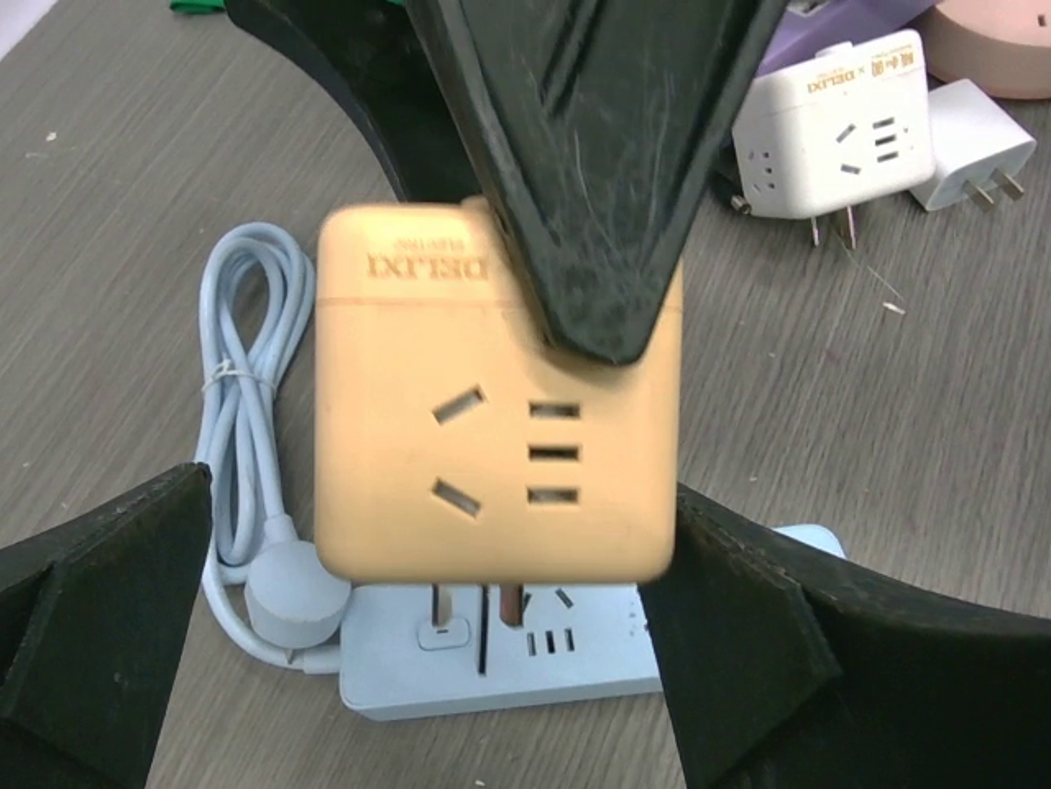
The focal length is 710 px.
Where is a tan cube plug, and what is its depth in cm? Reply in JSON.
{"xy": [495, 444], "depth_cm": 10.3}
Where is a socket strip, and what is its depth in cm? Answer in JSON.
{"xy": [422, 669], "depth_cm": 24.0}
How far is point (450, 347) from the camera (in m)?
0.10
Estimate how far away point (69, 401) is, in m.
0.36
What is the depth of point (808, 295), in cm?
30.6
